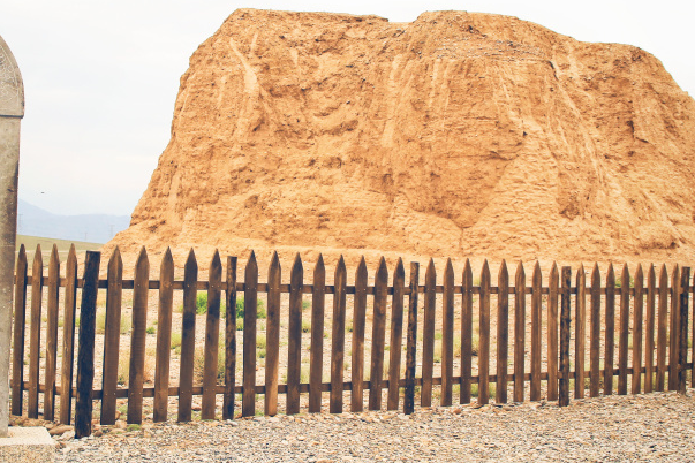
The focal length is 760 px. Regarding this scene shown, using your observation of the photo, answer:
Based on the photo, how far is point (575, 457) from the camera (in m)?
5.90

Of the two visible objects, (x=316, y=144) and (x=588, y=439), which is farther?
(x=316, y=144)

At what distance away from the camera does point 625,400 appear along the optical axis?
318 inches

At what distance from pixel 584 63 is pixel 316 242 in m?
9.32

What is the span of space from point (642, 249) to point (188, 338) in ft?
50.5

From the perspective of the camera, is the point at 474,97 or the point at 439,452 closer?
the point at 439,452

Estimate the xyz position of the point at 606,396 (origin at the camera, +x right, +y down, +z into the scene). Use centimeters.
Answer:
(267, 171, 821)

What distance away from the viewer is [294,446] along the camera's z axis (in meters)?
5.72

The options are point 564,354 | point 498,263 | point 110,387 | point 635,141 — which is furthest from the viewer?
point 635,141

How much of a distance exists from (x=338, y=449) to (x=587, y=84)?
61.5 feet

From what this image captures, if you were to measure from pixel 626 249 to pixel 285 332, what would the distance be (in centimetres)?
976

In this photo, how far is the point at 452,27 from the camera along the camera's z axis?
66.6 ft

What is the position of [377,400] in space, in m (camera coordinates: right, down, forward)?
(0.26, 1.49, 6.84)

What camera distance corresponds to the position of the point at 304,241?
20.8 meters

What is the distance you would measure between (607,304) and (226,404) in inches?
167

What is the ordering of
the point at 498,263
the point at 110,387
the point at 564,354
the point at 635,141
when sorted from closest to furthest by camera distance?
1. the point at 110,387
2. the point at 564,354
3. the point at 498,263
4. the point at 635,141

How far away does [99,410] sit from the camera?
6577 mm

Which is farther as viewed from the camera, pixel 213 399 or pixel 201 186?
pixel 201 186

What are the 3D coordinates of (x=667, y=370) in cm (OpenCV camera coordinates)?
(345, 150, 862)

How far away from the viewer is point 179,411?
6035mm

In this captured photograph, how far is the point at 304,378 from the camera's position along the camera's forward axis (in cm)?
882

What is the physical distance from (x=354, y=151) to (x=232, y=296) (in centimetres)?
1560

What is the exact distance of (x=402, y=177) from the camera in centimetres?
2024
